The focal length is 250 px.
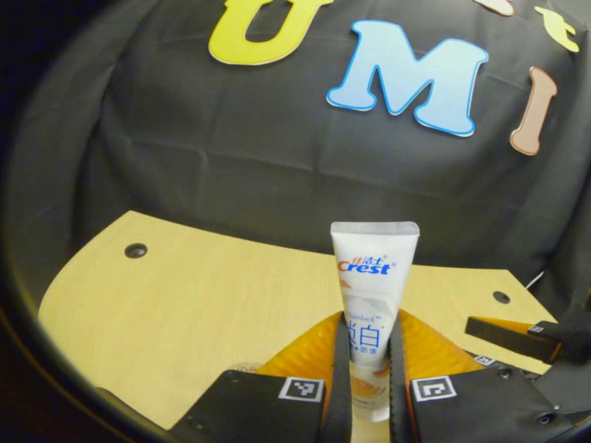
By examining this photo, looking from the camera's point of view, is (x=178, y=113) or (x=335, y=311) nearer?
(x=335, y=311)

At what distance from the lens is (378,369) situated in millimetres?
103

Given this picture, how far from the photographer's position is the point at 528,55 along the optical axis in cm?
32.4

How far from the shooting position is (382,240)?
3.33 inches

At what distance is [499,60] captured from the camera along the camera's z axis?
0.378 metres

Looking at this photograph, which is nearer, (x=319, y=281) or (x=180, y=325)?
(x=180, y=325)

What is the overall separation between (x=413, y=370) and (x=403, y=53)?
74.2cm

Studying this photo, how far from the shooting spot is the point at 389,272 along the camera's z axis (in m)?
0.088

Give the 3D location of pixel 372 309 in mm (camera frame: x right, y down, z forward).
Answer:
(31, 44, 96)

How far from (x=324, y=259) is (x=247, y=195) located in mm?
294

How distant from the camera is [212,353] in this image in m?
0.320

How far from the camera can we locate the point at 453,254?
0.658 m

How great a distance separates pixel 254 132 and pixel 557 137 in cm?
101.0

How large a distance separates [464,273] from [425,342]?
0.673 metres

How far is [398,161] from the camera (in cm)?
58.5

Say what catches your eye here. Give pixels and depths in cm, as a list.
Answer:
- toothpaste tube (372,272): 9.0 cm

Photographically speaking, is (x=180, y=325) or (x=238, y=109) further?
(x=238, y=109)

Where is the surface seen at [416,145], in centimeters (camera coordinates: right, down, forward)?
(31.3, -23.5, 55.8)
